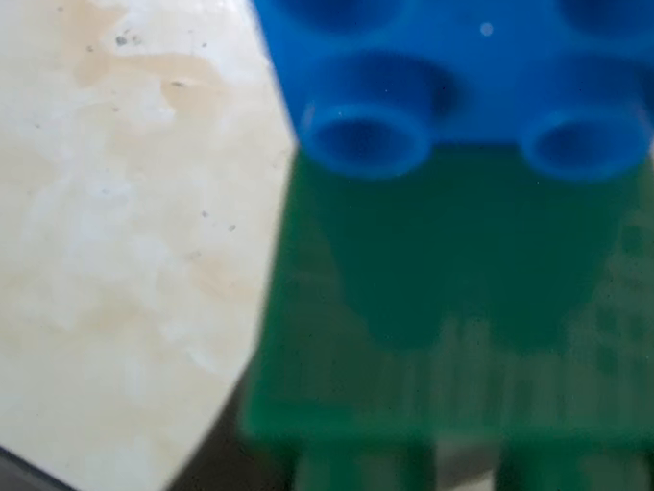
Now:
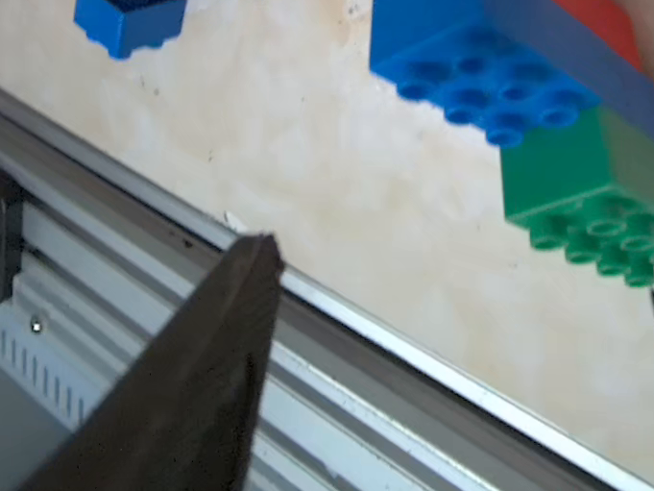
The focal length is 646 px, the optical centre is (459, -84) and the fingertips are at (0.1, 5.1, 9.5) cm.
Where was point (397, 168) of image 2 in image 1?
[137, 286]
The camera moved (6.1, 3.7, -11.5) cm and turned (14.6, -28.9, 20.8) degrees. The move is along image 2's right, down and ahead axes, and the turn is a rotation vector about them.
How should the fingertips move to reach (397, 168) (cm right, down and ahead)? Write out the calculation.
In image 1: (137, 286)
Lens distortion: small
With the camera's turn undone = (137, 286) rotated by (-14.6, 28.9, -20.8) degrees = (654, 557)
Shift in y = 557 - 168 = 389 px
Pixels from centre = 557 - (-84) = 641 px
Depth = (focal length · move down - pixels from centre · move ahead) / shift = (646 · 3.7 - 641 · (-11.5)) / 389 = (2390.2 - (-7371.5)) / 389 = 9761.7 / 389 = 25.1 cm
Right of the camera ≈ -2.4 cm
Down from the camera ≈ 9.1 cm
Offset = (right, down, depth) - fingertips = (-2.4, 9.1, 25.1) - (0.1, 5.1, 9.5) = (-2.5, 4.0, 15.6) cm
Between the fingers? no
